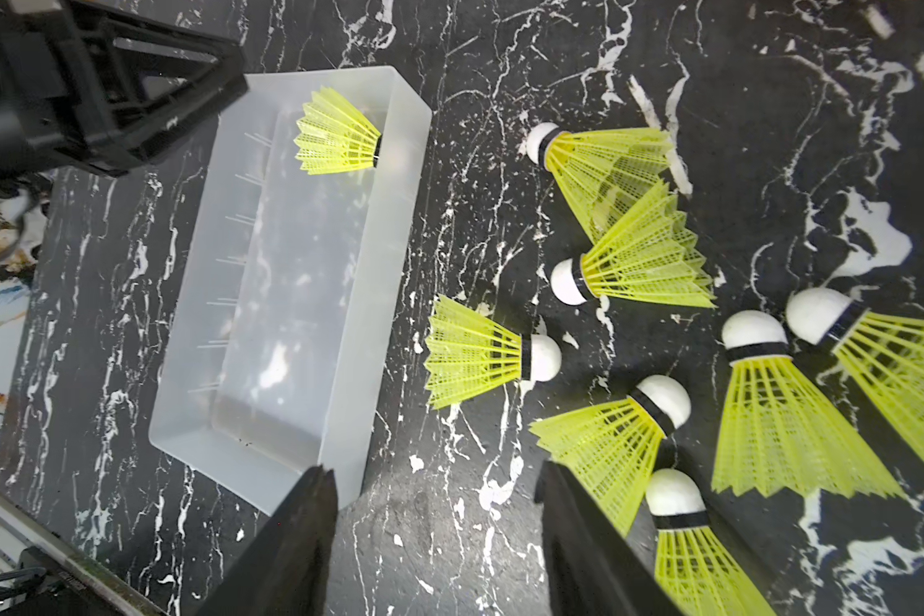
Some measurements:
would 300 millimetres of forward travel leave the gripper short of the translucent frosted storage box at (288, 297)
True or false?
False
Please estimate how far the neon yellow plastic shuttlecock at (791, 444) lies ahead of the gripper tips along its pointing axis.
Approx. 61 millimetres
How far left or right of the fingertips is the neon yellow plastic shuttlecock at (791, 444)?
148 millimetres to the right
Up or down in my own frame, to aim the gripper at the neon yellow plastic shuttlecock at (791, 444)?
Down
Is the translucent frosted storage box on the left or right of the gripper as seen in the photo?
Left
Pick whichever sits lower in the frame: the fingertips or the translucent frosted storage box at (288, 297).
The fingertips
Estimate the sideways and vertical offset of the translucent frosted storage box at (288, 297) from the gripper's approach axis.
134 millimetres to the left and 110 millimetres down
